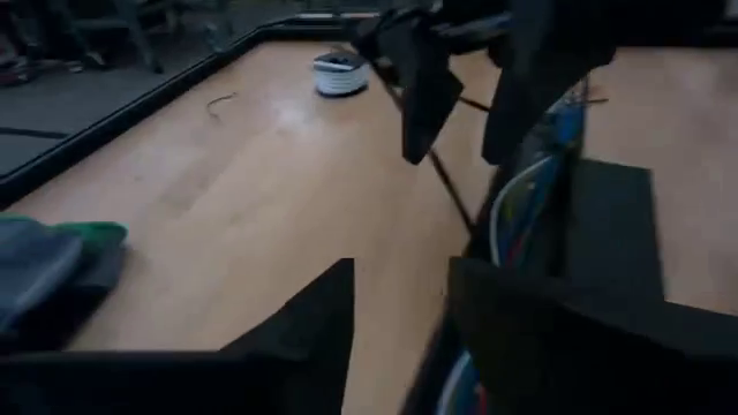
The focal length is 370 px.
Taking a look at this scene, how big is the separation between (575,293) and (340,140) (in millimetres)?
328

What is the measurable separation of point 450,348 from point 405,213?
113mm

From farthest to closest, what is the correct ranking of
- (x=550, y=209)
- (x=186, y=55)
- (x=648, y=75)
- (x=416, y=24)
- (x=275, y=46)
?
1. (x=186, y=55)
2. (x=275, y=46)
3. (x=648, y=75)
4. (x=550, y=209)
5. (x=416, y=24)

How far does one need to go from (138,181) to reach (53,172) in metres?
0.095

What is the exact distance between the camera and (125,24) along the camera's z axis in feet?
9.434

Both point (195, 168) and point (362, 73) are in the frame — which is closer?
point (195, 168)

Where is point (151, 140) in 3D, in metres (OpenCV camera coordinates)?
(-0.238, -0.077, 0.402)

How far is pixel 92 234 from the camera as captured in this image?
0.783ft

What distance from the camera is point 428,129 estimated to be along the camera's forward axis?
7.94 inches

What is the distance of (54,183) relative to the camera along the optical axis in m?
0.347

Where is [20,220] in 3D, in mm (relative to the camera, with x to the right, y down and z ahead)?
(-217, 6, 228)

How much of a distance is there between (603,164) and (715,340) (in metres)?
0.300

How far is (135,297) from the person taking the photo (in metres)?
0.237

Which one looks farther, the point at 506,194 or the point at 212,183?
the point at 212,183

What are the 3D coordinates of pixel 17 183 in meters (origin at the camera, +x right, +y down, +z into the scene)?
(-0.317, -0.024, 0.331)

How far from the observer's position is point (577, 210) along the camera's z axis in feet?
0.856

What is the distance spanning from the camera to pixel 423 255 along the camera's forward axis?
0.814 ft

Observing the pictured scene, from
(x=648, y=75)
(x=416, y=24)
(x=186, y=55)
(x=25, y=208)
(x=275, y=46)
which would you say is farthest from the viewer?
(x=186, y=55)

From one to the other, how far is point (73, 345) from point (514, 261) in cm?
26.6

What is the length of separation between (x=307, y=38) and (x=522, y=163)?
0.482 metres

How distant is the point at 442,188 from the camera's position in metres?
0.301

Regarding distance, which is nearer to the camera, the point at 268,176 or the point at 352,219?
the point at 352,219

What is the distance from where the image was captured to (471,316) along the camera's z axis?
0.089 meters
